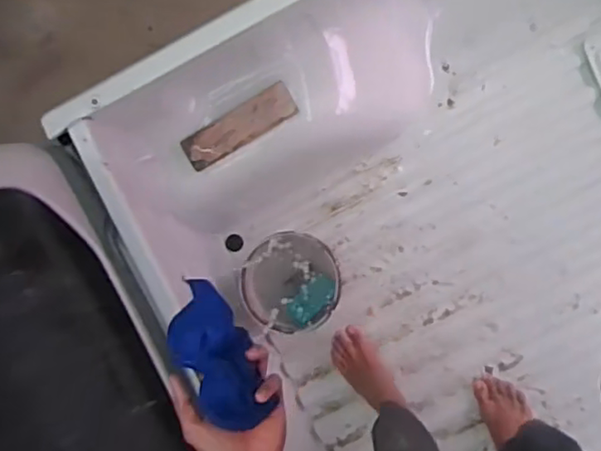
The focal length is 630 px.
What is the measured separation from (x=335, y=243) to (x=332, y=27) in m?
0.494

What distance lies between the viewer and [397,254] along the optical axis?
145.7 cm

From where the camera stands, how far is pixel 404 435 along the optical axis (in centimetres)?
111.6

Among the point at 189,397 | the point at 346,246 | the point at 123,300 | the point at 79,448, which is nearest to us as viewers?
the point at 189,397

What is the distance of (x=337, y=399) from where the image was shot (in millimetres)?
1485

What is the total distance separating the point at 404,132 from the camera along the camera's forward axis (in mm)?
1445

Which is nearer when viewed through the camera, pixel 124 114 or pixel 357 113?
pixel 124 114

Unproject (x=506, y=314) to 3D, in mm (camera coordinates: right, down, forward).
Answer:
(460, 199, 1384)

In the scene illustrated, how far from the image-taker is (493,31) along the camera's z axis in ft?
4.497

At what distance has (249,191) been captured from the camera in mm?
1465

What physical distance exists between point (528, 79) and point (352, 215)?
50.6 centimetres

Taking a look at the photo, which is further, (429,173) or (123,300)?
(429,173)

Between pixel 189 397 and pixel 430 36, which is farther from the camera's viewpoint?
pixel 430 36

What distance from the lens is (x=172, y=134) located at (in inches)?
46.91

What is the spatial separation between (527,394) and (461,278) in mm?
292

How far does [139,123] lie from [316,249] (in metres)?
0.417

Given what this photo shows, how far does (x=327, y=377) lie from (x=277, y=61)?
0.729 metres

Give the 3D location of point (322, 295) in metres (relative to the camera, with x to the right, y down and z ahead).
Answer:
(0.046, 0.143, 1.290)

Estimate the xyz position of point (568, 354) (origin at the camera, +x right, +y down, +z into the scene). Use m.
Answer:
(0.590, 0.284, 1.362)

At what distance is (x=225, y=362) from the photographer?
0.680 m

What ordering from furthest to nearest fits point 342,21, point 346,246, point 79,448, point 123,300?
1. point 346,246
2. point 342,21
3. point 123,300
4. point 79,448

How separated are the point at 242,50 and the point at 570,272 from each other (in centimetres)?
84.2

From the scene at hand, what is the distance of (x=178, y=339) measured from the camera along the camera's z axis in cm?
67.3
